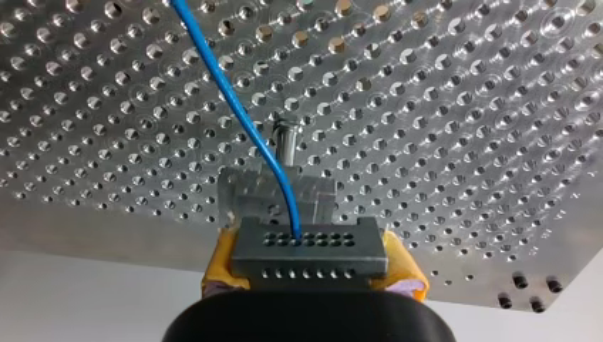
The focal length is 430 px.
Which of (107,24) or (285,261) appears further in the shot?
(107,24)

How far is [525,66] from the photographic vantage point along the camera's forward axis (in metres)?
0.24

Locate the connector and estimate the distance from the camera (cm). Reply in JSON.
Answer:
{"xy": [309, 247], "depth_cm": 11.5}

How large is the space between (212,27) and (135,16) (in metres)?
0.04

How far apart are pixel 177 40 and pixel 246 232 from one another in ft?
0.53

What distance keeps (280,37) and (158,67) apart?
0.244 feet

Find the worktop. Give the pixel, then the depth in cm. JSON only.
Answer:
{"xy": [462, 143], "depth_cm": 27.6}

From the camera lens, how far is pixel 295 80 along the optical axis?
0.825 feet

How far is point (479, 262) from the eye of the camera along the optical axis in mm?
350

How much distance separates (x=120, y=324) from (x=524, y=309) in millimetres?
403

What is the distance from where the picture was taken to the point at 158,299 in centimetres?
42.4

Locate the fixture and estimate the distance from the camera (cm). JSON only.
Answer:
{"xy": [245, 193], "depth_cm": 15.3}

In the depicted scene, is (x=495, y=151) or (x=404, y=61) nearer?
(x=404, y=61)

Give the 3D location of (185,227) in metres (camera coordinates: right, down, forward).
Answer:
(-0.093, 0.035, 0.337)

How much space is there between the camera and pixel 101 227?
34.2cm

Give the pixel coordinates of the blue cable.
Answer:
(235, 107)

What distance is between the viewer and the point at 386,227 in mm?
328

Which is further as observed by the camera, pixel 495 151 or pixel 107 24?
pixel 495 151

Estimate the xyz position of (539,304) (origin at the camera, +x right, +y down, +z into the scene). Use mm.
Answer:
(210, 108, 382)

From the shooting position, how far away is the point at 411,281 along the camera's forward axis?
0.11 m

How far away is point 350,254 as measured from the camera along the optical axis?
11.2 cm
